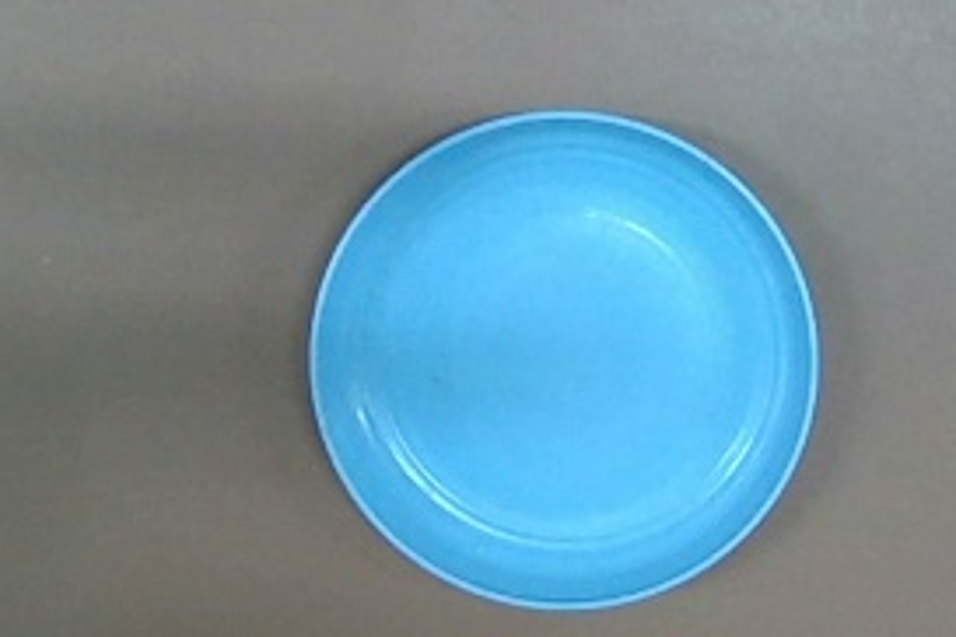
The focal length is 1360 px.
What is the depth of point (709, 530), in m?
0.542
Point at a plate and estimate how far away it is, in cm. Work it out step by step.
Position in the image: (565, 327)
Edges: (313, 360), (817, 360)
Span in pixels = 817 - 313 = 504 px
Actual span ≈ 19.7 cm
Depth = focal length × actual span / span in pixels = 1360 × 19.7 / 504 = 53.2 cm
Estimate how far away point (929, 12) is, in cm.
54.2
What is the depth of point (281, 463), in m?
0.554
